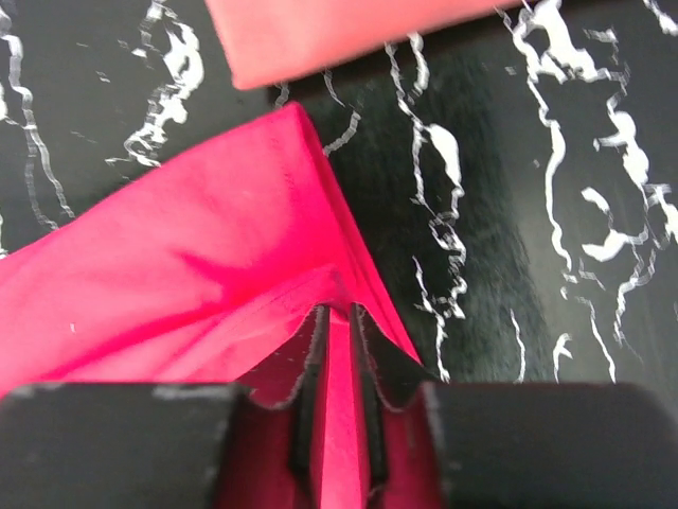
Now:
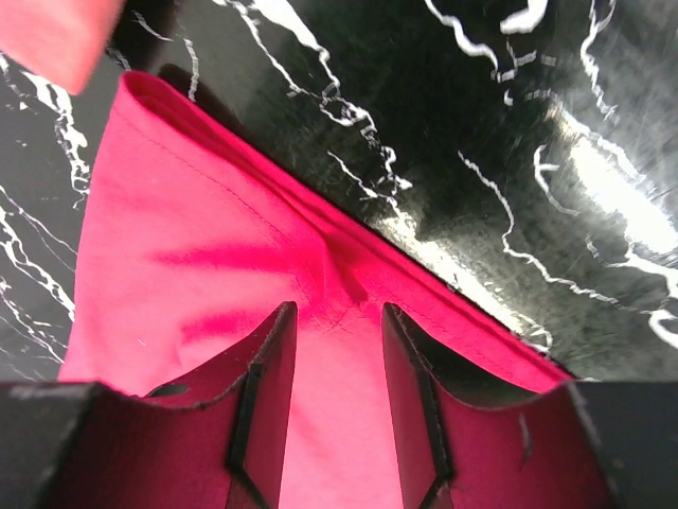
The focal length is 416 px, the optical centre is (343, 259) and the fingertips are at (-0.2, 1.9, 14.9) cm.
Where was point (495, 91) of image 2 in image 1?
[558, 283]
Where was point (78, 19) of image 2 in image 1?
[306, 51]
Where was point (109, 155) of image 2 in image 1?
[223, 149]
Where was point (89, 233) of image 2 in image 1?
[133, 198]
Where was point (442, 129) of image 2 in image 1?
[509, 288]
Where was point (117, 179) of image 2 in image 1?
[208, 171]
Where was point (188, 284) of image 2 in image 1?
[202, 296]
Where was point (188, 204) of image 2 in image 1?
[259, 229]
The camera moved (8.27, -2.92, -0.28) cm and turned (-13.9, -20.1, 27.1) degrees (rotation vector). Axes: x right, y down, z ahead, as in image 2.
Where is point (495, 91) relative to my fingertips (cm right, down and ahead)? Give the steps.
In image 1: (558, 283)
Lens distortion: small
Without the rotation = (558, 283) rotated by (13.9, 20.1, -27.1) degrees = (763, -8)
Disparity in x = 763 − 495 = 268 px
Pixels from centre = 763 − 343 = 420 px
Depth = (focal length × move right − pixels from centre × move ahead) / disparity = (416 × 8.27 − 420 × (-0.28)) / 268 = (3440.32 − (-117.6)) / 268 = 3557.92 / 268 = 13.3 cm
Right of the camera = (x − centre x) × depth / focal length = (495 − 343) × 13.3 / 416 = 4.9 cm
Down from the camera = (y − centre y) × depth / focal length = (91 − 259) × 13.3 / 416 = -5.4 cm
Offset = (right, down, depth) − fingertips = (4.9, -5.4, 13.3) − (-0.2, 1.9, 14.9) = (5.1, -7.3, -1.6) cm
Would the fingertips close on that exact spot? no
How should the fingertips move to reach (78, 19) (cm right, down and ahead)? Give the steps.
In image 1: (306, 51)
Lens distortion: small
Without the rotation = (306, 51) rotated by (13.9, 20.1, -27.1) degrees = (322, -76)
Disparity in x = 322 − 78 = 244 px
Pixels from centre = 322 − 343 = -21 px
Depth = (focal length × move right − pixels from centre × move ahead) / disparity = (416 × 8.27 − (-21) × (-0.28)) / 244 = (3440.32 − 5.88) / 244 = 3434.44 / 244 = 14.1 cm
Right of the camera = (x − centre x) × depth / focal length = (78 − 343) × 14.1 / 416 = -9.0 cm
Down from the camera = (y − centre y) × depth / focal length = (19 − 259) × 14.1 / 416 = -8.1 cm
Offset = (right, down, depth) − fingertips = (-9.0, -8.1, 14.1) − (-0.2, 1.9, 14.9) = (-8.8, -10.0, -0.8) cm
Would the fingertips close on that exact spot? no
